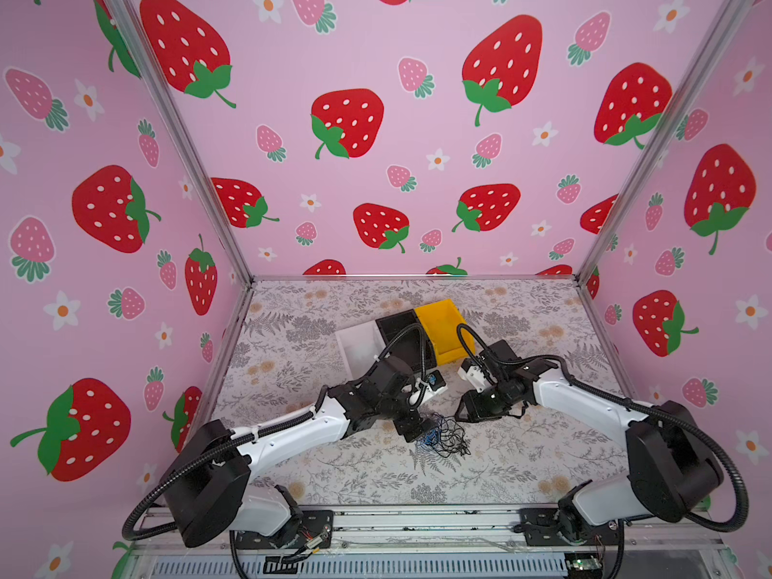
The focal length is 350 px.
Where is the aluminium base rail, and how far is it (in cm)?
(430, 541), 74.1 cm
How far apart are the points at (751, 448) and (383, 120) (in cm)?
104.0
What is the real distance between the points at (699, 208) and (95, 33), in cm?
128.9
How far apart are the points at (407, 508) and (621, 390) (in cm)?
66.1
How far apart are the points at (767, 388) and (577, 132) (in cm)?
68.5
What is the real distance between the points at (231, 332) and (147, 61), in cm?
72.1
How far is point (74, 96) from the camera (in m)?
0.61
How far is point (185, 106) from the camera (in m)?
0.84
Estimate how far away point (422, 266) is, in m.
1.24
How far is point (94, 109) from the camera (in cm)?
65.1
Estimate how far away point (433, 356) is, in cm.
97.2
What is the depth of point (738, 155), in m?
0.70
